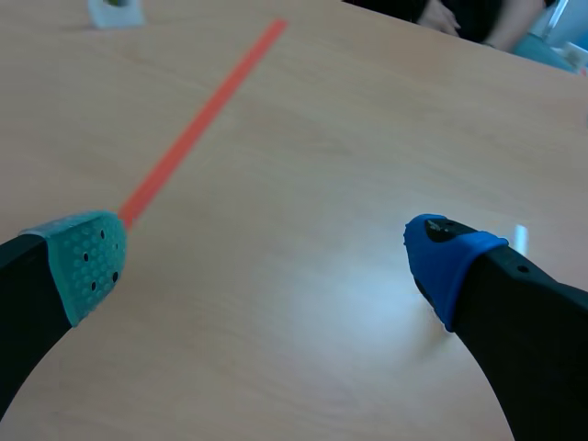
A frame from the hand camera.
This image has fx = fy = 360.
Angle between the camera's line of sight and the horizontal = 60 degrees
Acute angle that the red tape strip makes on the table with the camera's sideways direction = 67 degrees
